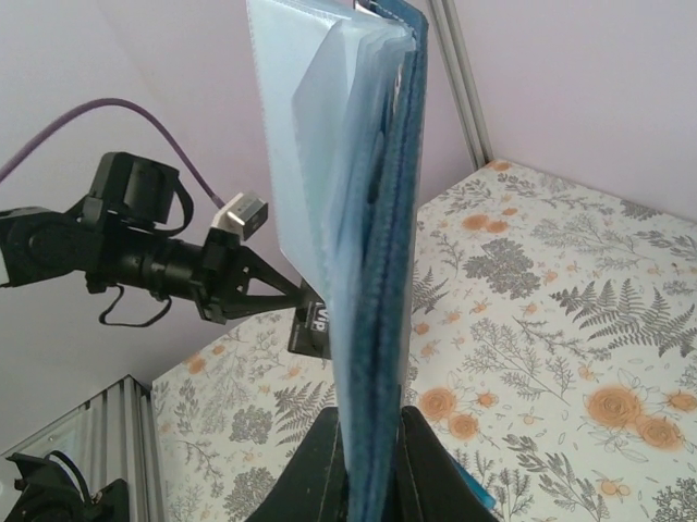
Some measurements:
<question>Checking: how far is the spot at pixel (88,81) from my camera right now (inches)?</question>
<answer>That's 23.3in.</answer>
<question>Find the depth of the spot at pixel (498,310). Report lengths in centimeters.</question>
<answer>The camera is 56.9cm from the spot at pixel (498,310).</answer>
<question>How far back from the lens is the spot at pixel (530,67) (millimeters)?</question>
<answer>It's roughly 652mm from the lens.</answer>
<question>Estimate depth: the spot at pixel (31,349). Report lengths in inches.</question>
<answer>The depth is 27.4in.</answer>
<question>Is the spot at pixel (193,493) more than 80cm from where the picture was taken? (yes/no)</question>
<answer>no</answer>
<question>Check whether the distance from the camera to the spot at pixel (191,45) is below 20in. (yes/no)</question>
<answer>no</answer>
